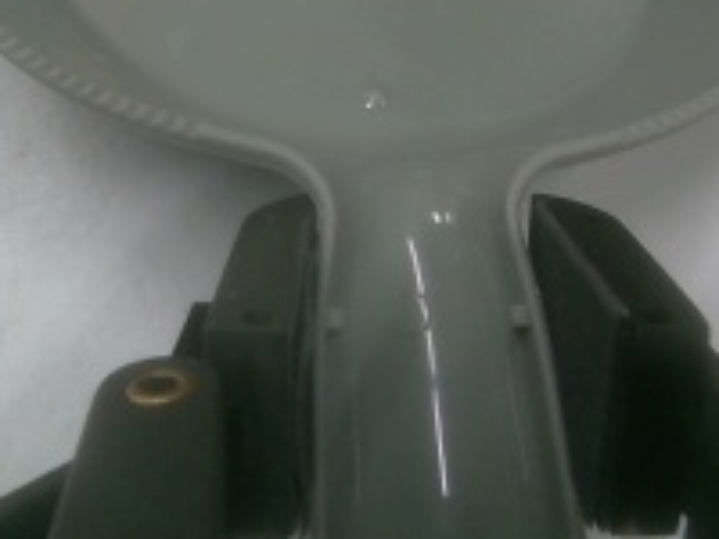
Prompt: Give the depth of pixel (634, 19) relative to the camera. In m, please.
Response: approx. 0.167 meters

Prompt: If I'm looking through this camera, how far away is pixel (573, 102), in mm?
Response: approx. 157 millimeters

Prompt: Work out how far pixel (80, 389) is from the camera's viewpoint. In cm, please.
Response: approx. 13.9 centimeters

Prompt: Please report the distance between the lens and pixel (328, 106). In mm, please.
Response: approx. 157 millimeters

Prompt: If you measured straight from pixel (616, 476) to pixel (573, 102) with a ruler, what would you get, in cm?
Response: approx. 9.6 centimeters

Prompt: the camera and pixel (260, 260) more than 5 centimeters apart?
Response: yep

